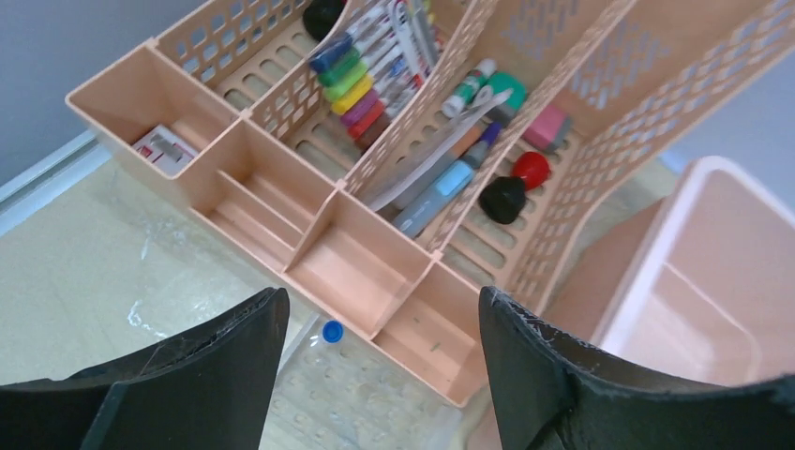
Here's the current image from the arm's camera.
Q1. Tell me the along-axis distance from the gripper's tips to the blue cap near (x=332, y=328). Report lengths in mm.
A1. Approx. 38 millimetres.

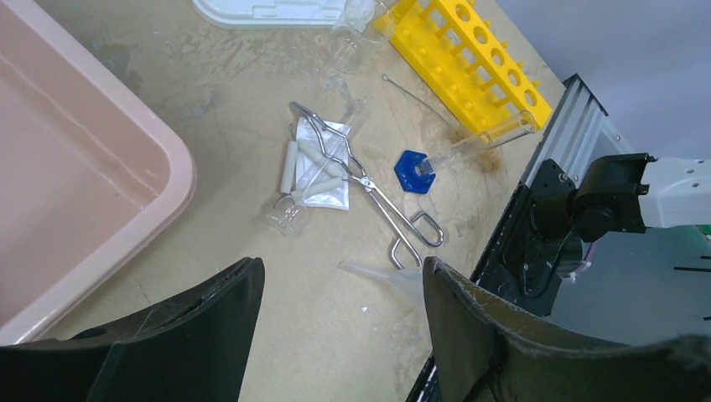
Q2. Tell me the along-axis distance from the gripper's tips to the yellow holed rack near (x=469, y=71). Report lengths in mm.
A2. Approx. 385 millimetres.

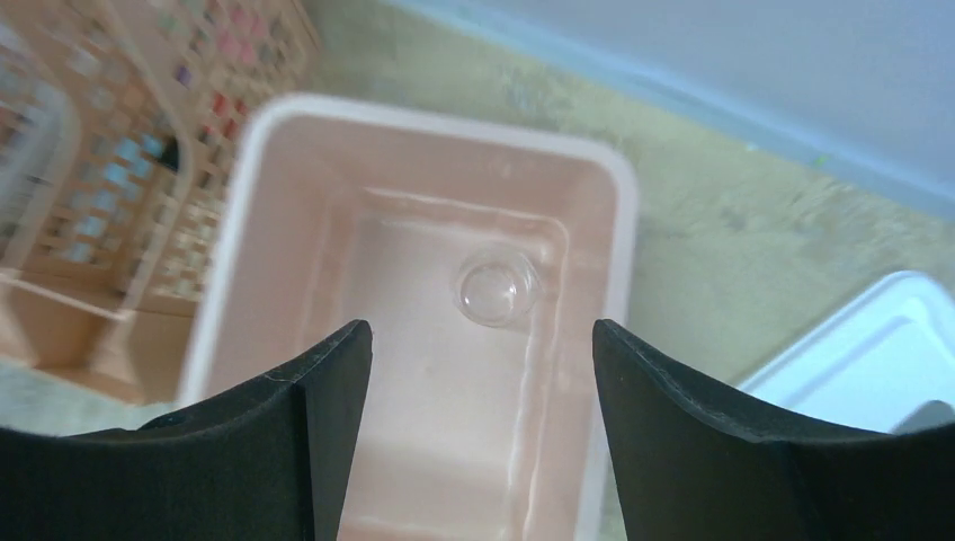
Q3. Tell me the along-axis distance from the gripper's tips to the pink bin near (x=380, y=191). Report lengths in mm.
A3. Approx. 214 millimetres.

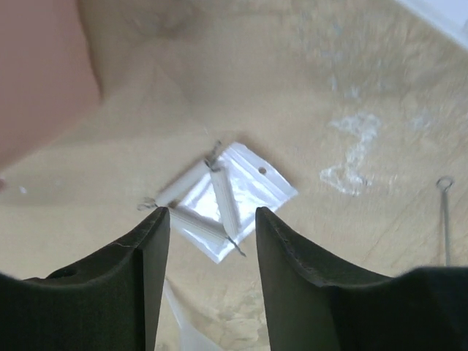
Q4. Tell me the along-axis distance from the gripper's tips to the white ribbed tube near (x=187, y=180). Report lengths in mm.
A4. Approx. 73 millimetres.

